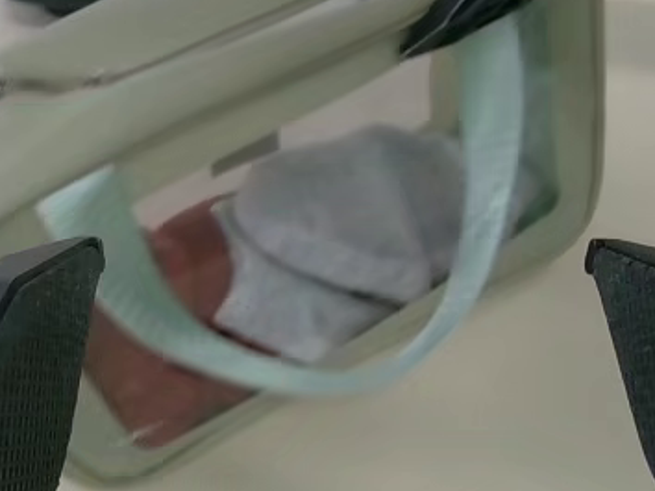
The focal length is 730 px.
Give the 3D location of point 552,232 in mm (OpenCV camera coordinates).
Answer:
(95, -6, 319)

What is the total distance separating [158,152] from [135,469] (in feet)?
0.45

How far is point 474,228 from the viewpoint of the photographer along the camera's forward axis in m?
0.26

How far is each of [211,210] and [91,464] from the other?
106mm

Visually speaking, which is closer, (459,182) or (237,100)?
(237,100)

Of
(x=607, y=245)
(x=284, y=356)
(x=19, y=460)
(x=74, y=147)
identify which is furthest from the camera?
(x=284, y=356)

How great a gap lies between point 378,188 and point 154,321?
0.11 meters

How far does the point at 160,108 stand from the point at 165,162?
0.056ft

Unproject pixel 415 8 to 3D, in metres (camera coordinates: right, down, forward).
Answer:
(0.026, -0.070, 0.214)

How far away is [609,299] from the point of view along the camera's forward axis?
103mm

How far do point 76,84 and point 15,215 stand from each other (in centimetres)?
5.1

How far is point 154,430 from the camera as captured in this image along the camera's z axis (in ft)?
0.89

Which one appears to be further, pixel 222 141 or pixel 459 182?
pixel 459 182

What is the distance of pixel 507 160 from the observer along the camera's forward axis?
0.834ft

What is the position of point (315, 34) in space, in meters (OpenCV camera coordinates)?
(-0.004, -0.060, 0.206)

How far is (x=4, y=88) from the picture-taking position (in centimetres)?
21.6

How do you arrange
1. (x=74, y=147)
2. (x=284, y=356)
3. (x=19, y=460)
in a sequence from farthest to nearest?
1. (x=284, y=356)
2. (x=74, y=147)
3. (x=19, y=460)

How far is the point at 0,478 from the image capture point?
68 mm

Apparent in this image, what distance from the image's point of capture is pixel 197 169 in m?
0.21

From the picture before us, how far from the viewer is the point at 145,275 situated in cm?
22.3

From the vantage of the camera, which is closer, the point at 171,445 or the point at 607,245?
the point at 607,245

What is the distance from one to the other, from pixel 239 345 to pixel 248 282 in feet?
0.08

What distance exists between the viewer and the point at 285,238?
0.28m
